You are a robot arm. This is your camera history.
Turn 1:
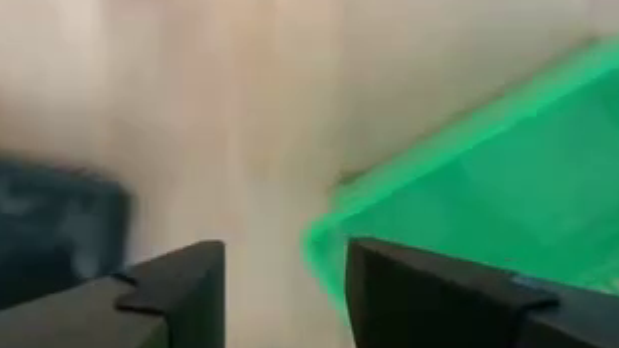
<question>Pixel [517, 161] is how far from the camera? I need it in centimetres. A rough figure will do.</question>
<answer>Measured from the camera, pixel [517, 161] is 28 centimetres away.</answer>
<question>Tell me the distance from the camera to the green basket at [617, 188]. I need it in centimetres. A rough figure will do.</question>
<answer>The picture puts the green basket at [617, 188] at a depth of 29 centimetres.</answer>
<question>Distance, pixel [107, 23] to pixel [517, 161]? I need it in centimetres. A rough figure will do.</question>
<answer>A string stretched from pixel [107, 23] to pixel [517, 161] would measure 18 centimetres.</answer>
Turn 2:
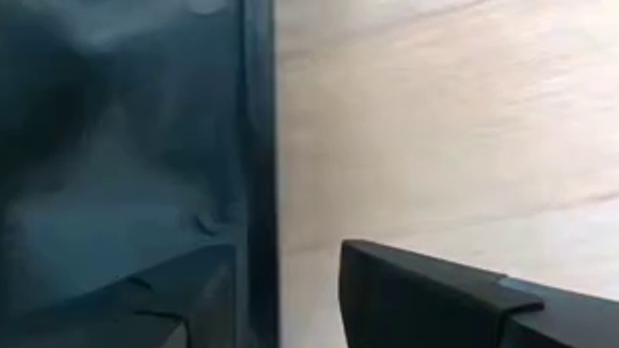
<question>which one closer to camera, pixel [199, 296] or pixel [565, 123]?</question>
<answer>The nearer to the camera, of pixel [199, 296] and pixel [565, 123], is pixel [199, 296].</answer>
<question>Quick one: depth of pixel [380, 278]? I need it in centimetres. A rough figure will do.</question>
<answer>From the viewpoint of this photo, pixel [380, 278] is 9 centimetres away.</answer>
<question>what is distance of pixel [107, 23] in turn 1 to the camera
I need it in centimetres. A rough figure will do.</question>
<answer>The z-distance from the camera to pixel [107, 23] in turn 1 is 26 centimetres.</answer>
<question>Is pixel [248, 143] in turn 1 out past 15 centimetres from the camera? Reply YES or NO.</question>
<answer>YES</answer>
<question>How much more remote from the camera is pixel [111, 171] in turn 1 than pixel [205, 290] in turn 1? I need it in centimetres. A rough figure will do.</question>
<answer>Seen from the camera, pixel [111, 171] in turn 1 lies further off than pixel [205, 290] in turn 1 by about 20 centimetres.</answer>
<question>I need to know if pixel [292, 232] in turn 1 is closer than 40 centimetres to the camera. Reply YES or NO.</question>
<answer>YES</answer>
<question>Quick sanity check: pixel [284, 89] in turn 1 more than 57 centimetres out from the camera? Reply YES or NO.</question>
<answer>NO</answer>
